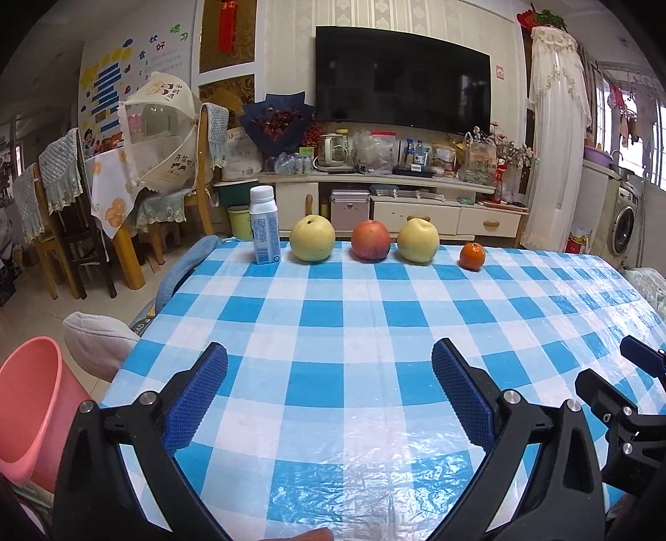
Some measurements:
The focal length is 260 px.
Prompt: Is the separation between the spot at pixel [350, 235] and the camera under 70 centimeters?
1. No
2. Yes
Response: 1.

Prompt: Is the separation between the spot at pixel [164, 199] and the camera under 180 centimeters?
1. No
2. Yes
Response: 2.

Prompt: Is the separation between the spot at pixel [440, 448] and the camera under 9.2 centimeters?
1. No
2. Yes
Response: 1.

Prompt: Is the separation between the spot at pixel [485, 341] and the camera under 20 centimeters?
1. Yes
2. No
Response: 2.

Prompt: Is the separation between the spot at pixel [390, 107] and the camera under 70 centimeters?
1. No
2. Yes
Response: 1.

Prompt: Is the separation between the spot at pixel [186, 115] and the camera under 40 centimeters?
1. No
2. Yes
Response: 1.

